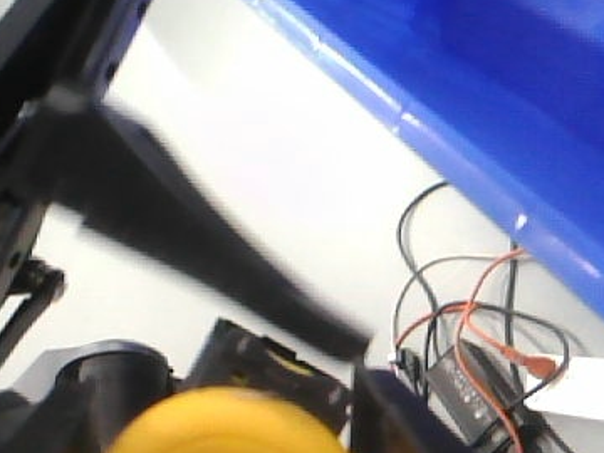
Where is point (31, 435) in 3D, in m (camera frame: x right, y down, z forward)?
(-0.031, 0.024, 0.093)

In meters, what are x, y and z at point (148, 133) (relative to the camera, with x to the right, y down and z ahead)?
(-0.031, -0.019, 0.166)

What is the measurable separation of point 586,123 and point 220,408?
0.378 meters

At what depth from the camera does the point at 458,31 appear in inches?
20.46

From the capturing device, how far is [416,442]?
0.305 feet

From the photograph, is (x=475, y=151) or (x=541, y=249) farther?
(x=475, y=151)

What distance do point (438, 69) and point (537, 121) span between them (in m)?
0.068

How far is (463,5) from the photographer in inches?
20.52

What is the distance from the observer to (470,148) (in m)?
0.275

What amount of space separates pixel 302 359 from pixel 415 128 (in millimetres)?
152

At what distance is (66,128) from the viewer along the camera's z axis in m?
0.154

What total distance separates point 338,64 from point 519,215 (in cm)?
11.3

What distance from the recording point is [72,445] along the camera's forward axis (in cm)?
9.5

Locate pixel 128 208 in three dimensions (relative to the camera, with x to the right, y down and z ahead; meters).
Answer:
(-0.033, -0.003, 0.157)

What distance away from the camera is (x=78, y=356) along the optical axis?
1.523 feet

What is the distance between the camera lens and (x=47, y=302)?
0.194 m

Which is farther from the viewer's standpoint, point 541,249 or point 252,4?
point 252,4

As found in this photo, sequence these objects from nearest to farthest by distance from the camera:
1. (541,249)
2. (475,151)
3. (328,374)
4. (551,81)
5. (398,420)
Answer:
(398,420)
(328,374)
(541,249)
(475,151)
(551,81)

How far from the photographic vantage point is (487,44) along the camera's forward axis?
1.645ft

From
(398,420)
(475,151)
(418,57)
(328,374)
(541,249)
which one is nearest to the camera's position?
(398,420)

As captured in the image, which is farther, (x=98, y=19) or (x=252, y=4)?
(x=252, y=4)

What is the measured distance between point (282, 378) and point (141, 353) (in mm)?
342

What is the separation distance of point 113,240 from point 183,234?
1.4 cm
